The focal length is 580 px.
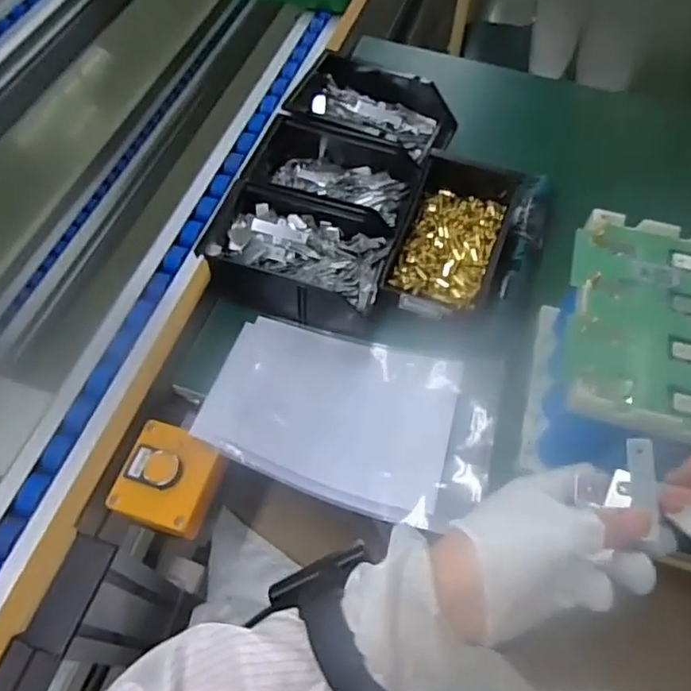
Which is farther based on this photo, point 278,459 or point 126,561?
point 126,561

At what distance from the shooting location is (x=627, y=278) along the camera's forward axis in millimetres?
449

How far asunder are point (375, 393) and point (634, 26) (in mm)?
1392

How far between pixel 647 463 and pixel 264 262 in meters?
0.387

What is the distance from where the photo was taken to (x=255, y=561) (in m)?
0.559

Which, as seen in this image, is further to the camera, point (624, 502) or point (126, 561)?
point (126, 561)

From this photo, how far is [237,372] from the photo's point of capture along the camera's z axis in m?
0.541

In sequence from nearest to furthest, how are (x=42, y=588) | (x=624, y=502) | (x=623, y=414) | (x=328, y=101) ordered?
(x=624, y=502), (x=623, y=414), (x=42, y=588), (x=328, y=101)

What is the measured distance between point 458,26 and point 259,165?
0.905 m

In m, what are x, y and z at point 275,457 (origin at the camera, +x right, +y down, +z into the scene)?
(-0.060, 0.094, 0.496)

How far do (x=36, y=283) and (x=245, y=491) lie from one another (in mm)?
674

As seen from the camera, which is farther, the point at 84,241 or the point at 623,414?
the point at 84,241

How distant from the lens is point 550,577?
0.321 meters

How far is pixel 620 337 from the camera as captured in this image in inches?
16.76

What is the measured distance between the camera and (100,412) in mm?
524

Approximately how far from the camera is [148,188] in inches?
47.76

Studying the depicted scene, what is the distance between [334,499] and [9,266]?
0.810 metres

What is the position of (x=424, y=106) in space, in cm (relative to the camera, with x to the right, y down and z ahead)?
(9.5, -29.0, 70.0)

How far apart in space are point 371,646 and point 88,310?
3.205 ft

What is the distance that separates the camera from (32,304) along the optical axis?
100.5 centimetres

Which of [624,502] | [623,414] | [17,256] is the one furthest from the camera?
[17,256]

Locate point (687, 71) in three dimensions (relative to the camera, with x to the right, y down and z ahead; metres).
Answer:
(0.838, -0.673, 1.422)

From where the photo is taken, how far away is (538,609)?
12.53 inches
